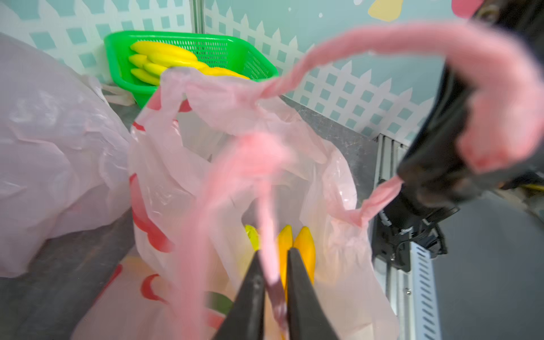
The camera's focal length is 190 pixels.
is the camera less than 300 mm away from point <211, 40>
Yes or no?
No

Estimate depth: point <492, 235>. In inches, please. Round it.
18

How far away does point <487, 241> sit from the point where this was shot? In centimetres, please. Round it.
43

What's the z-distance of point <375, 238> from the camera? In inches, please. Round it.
14

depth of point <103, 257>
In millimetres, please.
259

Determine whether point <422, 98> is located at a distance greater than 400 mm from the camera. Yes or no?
Yes

